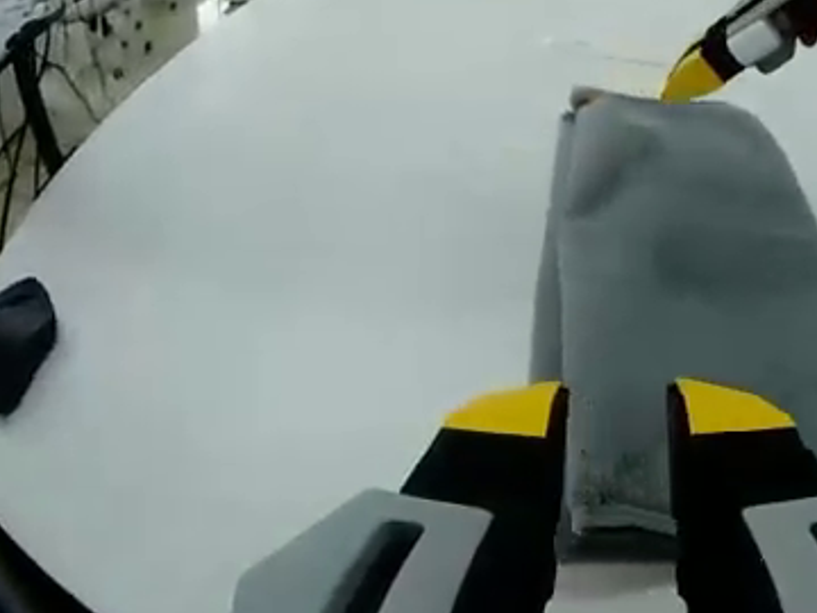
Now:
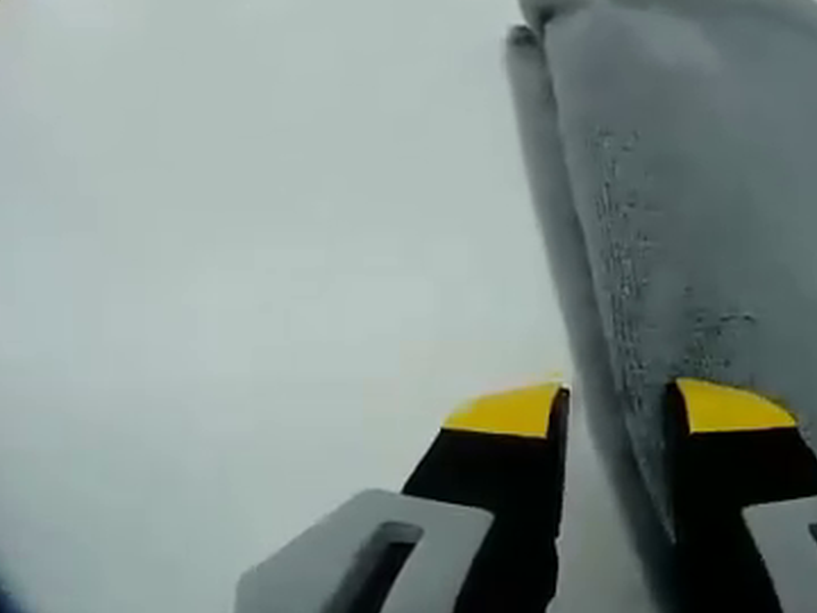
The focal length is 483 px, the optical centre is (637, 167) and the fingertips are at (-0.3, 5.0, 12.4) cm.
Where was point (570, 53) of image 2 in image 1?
[585, 129]
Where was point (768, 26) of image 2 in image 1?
[720, 127]
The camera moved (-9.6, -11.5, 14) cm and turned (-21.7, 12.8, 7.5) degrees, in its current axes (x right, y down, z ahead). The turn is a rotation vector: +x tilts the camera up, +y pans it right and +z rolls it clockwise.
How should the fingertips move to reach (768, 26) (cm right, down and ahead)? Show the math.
Same point in image 1: (720, 127)
Lens distortion: small
With the camera's turn undone = (720, 127) rotated by (21.7, -12.8, -7.5) degrees = (594, -76)
Disparity in x = 594 - 768 = -174 px
Pixels from centre = 594 - 637 = -43 px
Depth = (focal length · move right - pixels from centre · move ahead) / disparity = (483 · (-9.6) - (-43) · 14) / (-174) = (-4636.8 - (-602)) / (-174) = -4034.8 / (-174) = 23.2 cm
Right of the camera ≈ 6.7 cm
Down from the camera ≈ -7.2 cm
Offset = (right, down, depth) - fingertips = (6.7, -7.2, 23.2) - (-0.3, 5.0, 12.4) = (7.0, -12.2, 10.8) cm
If I closed now, would that point be between the fingertips? no
